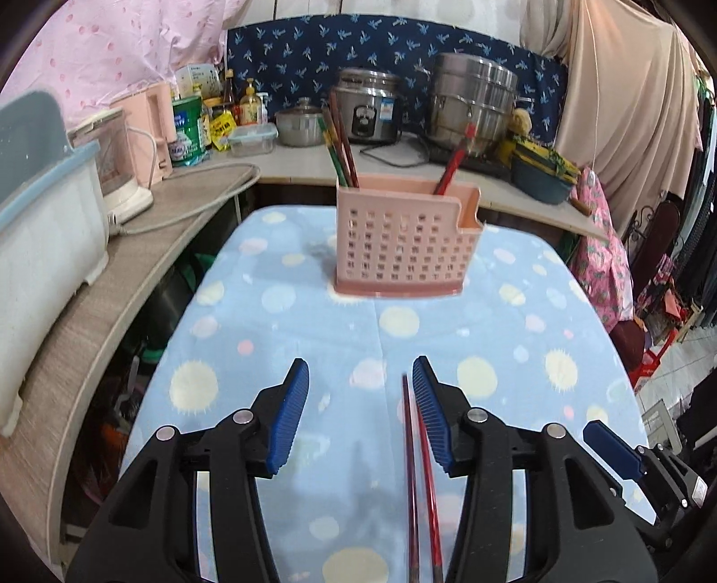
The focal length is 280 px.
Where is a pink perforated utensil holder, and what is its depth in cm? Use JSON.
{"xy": [404, 241], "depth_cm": 31.3}
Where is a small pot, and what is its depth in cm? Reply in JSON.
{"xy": [297, 124], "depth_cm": 69.9}
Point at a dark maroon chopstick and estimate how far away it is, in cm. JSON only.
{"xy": [412, 489], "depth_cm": 19.5}
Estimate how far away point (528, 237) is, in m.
0.55
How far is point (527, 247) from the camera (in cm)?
51.1
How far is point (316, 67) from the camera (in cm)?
82.1
